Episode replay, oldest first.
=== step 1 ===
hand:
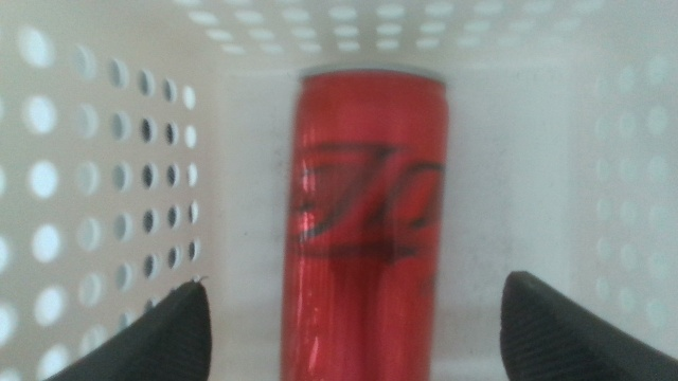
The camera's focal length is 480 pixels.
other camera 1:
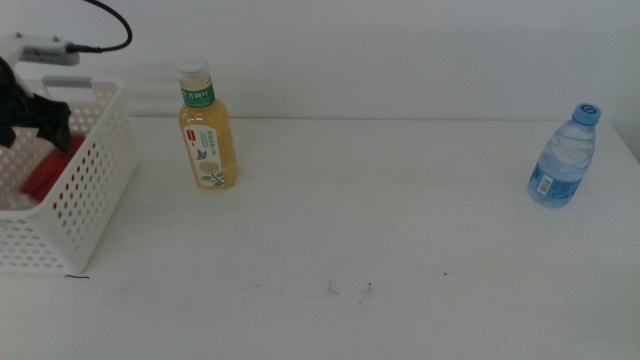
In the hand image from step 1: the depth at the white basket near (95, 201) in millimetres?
About 136 mm

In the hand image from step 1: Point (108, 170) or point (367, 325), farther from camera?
Point (367, 325)

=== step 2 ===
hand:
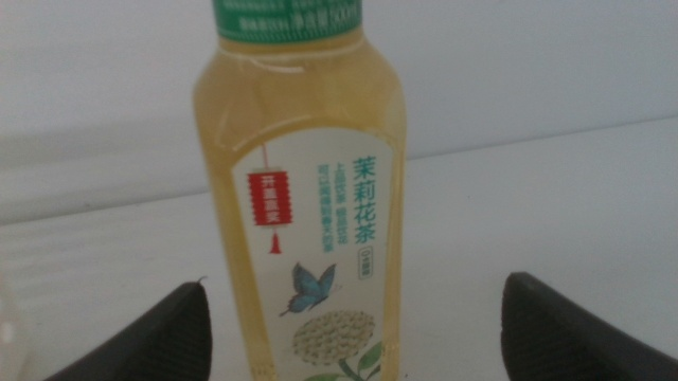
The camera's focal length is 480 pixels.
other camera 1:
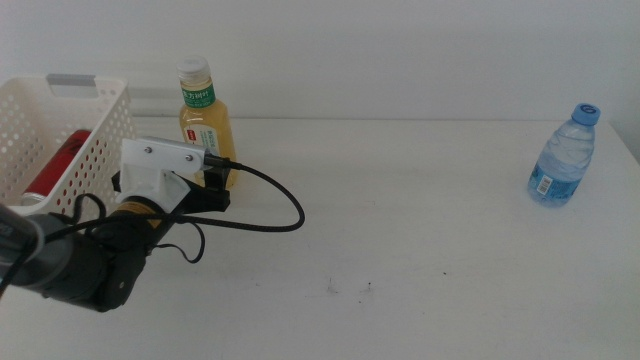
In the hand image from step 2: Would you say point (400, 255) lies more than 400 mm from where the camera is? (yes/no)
No

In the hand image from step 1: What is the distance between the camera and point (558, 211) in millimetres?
About 194 mm

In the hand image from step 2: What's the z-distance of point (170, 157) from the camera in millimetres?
About 326 mm

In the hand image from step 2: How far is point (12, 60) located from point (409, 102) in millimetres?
About 244 mm

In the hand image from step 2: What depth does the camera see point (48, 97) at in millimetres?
About 286 mm

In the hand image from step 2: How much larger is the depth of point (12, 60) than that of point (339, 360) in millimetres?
About 49 mm

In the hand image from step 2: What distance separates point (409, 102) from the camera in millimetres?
About 340 mm

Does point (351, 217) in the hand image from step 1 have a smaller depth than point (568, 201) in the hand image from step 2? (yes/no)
Yes

